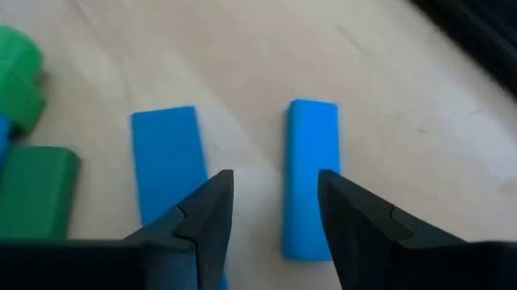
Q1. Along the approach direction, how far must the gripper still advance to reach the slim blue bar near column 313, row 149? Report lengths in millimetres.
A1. 34 millimetres

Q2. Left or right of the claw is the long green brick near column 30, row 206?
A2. left

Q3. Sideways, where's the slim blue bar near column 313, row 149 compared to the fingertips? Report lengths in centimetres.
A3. right 2.0 centimetres

